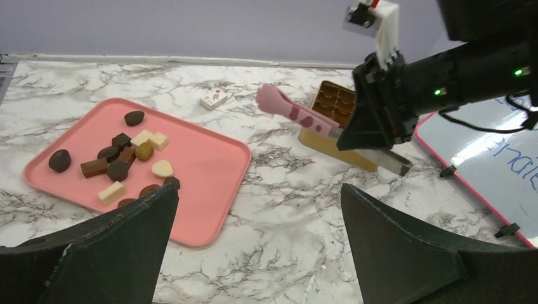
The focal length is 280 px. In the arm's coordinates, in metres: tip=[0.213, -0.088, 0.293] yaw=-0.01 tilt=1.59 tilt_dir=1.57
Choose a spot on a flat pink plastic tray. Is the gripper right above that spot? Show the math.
Flat pink plastic tray: pixel (203, 164)
Where the gripper would land: below the picture
Gap right in the picture ≈ -0.052 m
Gap up in the picture ≈ 0.229 m
Picture right, in the arm's axes = (cos(yaw), sin(yaw)) = (cos(-0.01), sin(-0.01)) = (1.000, -0.010)
Picture up, in the arm's axes = (-sin(yaw), cos(yaw)) = (0.010, 1.000)
Move = gap right · picture right + gap up · picture up = -0.052 · (1.000, -0.010) + 0.229 · (0.010, 1.000) = (-0.050, 0.230) m
Target = tip + move = (0.213, -0.088) + (-0.050, 0.230) = (0.163, 0.142) m
Distance to move = √((-0.050)² + 0.230²) = 0.235 m
Lined up (within 0.02 m)? 0.235 ≥ 0.02, so no
